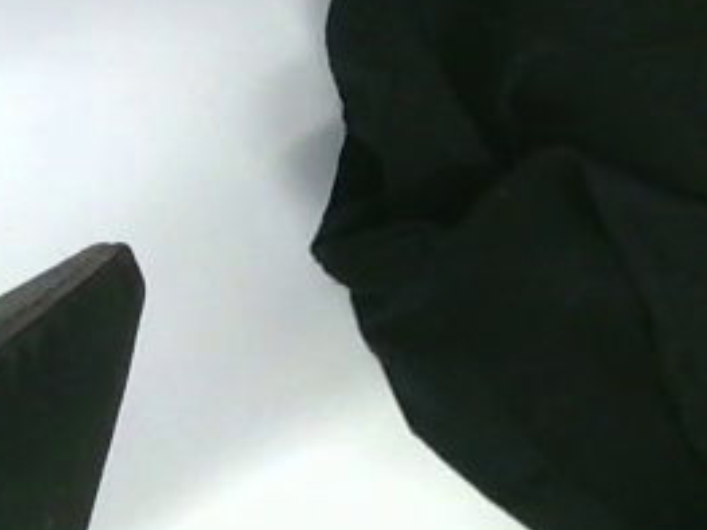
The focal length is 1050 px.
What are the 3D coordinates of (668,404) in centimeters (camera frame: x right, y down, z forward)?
(9.6, 4.2, 32.0)

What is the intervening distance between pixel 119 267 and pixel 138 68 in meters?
0.152

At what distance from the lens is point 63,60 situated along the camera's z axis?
28.5cm

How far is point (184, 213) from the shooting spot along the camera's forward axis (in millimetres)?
295

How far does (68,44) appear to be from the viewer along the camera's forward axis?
28.4 cm

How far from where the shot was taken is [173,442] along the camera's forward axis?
0.299m

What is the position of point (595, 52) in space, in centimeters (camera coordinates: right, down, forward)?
(7.1, -6.2, 29.7)

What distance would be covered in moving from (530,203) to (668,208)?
0.049 metres

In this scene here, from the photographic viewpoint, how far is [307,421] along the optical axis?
0.306 meters

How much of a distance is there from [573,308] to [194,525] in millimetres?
123

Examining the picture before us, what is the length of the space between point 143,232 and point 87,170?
0.023 m

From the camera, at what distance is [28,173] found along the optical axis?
287mm

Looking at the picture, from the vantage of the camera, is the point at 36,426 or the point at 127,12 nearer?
the point at 36,426

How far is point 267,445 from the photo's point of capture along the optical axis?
30.5 centimetres

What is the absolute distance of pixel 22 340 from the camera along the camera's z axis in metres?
0.116

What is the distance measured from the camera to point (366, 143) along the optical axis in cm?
27.8

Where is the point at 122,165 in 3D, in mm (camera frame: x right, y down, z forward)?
(-62, -28, 291)

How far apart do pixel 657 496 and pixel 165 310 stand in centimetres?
15.6

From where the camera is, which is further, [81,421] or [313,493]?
[313,493]

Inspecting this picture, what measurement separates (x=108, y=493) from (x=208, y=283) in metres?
0.062

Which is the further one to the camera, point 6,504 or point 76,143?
point 76,143
